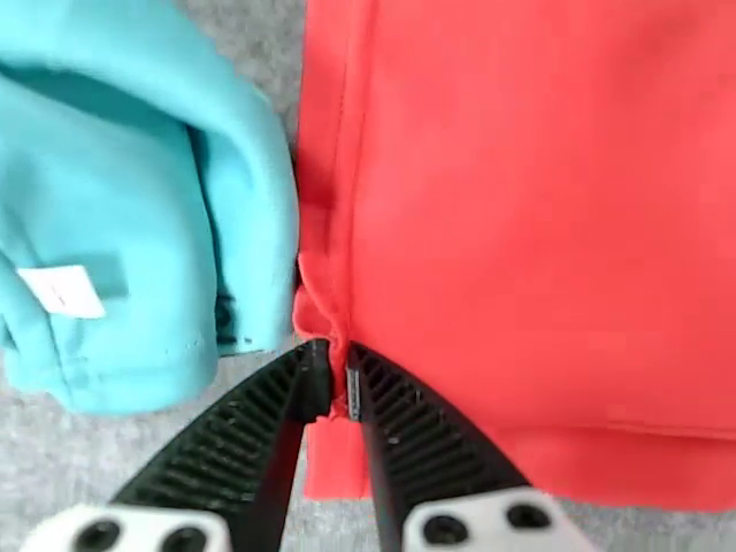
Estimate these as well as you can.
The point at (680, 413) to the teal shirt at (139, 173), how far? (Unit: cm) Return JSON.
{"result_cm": 16.2}

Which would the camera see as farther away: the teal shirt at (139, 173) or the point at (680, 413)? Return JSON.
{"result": "point at (680, 413)"}

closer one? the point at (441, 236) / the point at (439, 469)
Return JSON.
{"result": "point at (439, 469)"}

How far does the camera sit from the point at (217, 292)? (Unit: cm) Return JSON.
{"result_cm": 14.5}

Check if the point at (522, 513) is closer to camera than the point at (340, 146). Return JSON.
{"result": true}

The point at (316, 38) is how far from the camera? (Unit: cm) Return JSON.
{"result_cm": 13.9}

